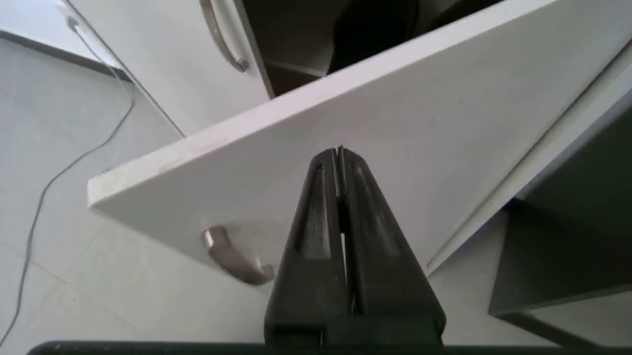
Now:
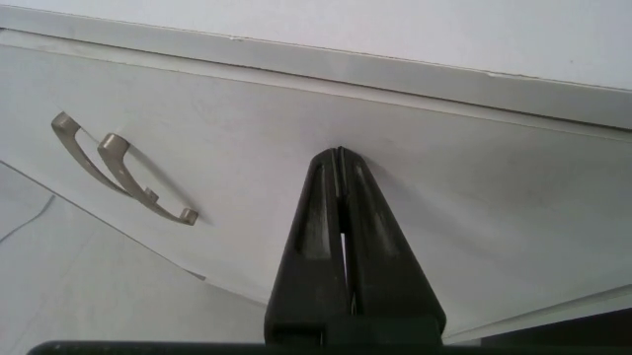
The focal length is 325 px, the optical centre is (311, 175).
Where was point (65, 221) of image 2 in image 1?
[133, 145]
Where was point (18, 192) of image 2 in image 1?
[95, 118]
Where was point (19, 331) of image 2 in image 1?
[97, 229]
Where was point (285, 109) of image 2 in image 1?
out of view
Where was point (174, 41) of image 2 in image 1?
out of view
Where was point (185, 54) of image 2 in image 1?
out of view
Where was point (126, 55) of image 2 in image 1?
out of view
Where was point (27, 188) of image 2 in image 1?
[102, 115]
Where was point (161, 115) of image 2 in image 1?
out of view
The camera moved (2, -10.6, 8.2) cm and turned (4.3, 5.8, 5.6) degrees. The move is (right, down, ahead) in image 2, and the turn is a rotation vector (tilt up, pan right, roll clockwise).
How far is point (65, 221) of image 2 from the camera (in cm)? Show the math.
Match in image 1: (133, 145)
Lens distortion: small
Without the rotation = (133, 145) rotated by (-4.3, -5.8, -5.6) degrees = (87, 189)
Disparity in y = 189 - 221 = -32 px
Pixels from centre = 189 - 175 = 14 px
Depth = (focal length × move down - pixels from centre × move ahead) / disparity = (325 × (-10.6) - 14 × 8.2) / (-32) = (-3445 - 114.8) / (-32) = -3559.8 / (-32) = 111.2 cm
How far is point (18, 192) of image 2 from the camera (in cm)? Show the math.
Match in image 1: (95, 118)
Lens distortion: small
Without the rotation = (95, 118) rotated by (-4.3, -5.8, -5.6) degrees = (42, 164)
Disparity in y = 164 - 192 = -28 px
Pixels from centre = 164 - 175 = -11 px
Depth = (focal length × move down - pixels from centre × move ahead) / disparity = (325 × (-10.6) - (-11) × 8.2) / (-28) = (-3445 - (-90.2)) / (-28) = -3354.8 / (-28) = 119.8 cm
